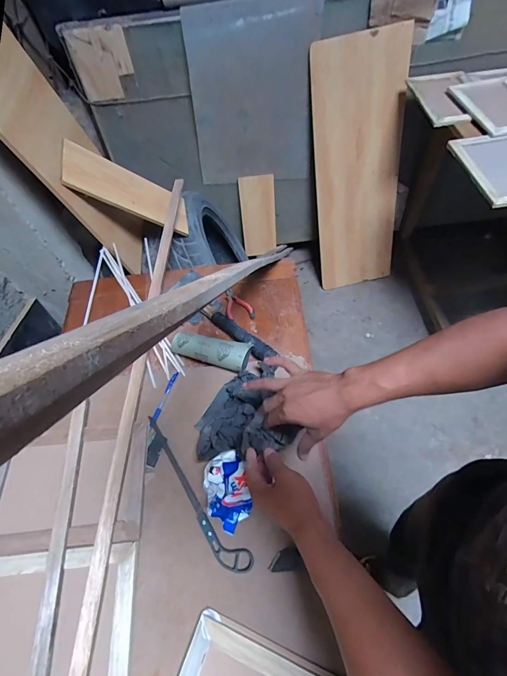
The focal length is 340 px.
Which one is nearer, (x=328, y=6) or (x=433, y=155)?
(x=328, y=6)

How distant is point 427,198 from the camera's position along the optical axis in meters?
1.634

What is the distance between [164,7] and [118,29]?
6.81 inches

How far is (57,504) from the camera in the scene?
2.016 ft

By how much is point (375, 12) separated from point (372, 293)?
3.479ft

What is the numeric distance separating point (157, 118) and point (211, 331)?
0.991m

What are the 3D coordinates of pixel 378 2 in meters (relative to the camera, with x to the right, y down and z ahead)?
(0.405, -1.083, 1.098)

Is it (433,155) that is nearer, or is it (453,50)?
(453,50)

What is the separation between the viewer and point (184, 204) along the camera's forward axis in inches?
45.21

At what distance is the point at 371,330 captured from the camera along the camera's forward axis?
5.396 ft

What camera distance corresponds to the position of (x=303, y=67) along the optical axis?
47.47 inches

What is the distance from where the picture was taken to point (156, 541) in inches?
23.22

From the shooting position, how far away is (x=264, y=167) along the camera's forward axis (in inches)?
57.10

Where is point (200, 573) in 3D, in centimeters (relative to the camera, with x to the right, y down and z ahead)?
(-8.7, 39.0, 56.2)

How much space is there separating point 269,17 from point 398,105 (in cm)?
55.6

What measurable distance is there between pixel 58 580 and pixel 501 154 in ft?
4.758

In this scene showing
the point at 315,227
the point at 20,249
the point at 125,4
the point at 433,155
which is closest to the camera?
the point at 20,249

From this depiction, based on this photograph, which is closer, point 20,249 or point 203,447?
point 203,447

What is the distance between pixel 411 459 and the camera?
1.338 m

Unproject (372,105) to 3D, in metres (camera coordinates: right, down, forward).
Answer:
(0.452, -0.881, 1.288)

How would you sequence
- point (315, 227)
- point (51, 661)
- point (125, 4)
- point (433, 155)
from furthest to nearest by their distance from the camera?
1. point (315, 227)
2. point (433, 155)
3. point (125, 4)
4. point (51, 661)

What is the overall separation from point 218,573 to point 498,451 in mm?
1316

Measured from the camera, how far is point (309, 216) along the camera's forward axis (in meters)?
1.637
